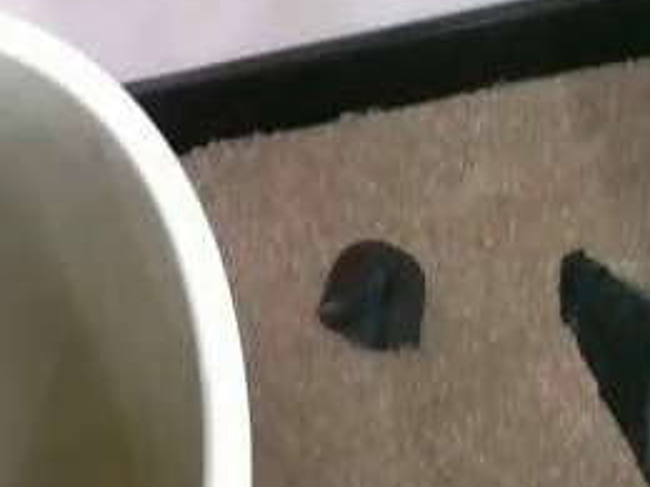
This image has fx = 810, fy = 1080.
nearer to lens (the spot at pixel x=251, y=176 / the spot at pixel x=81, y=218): spot at pixel x=81, y=218
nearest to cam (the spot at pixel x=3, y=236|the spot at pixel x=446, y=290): spot at pixel x=3, y=236
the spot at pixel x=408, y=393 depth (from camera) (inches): 19.7
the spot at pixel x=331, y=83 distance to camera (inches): 22.5
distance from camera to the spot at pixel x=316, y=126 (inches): 23.1
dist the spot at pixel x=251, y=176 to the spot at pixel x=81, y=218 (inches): 12.4
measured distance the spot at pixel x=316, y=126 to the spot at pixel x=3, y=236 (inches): 13.1
